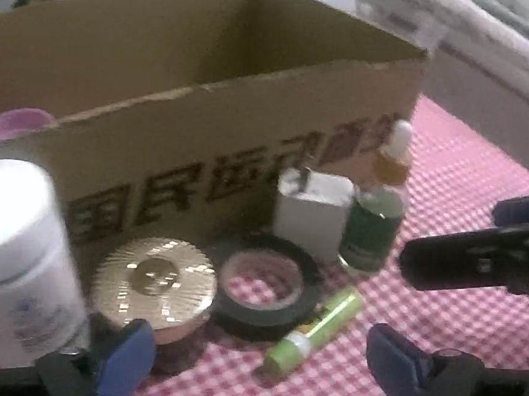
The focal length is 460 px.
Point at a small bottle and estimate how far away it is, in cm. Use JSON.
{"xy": [378, 211], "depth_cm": 24.3}
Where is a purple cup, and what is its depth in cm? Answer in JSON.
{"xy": [2, 126], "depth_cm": 31.9}
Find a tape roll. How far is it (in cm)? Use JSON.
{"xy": [267, 254], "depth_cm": 25.8}
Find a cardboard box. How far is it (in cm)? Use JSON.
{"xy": [186, 148], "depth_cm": 20.5}
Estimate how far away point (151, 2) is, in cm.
35.1
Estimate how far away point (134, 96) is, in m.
0.401
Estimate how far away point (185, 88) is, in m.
0.426
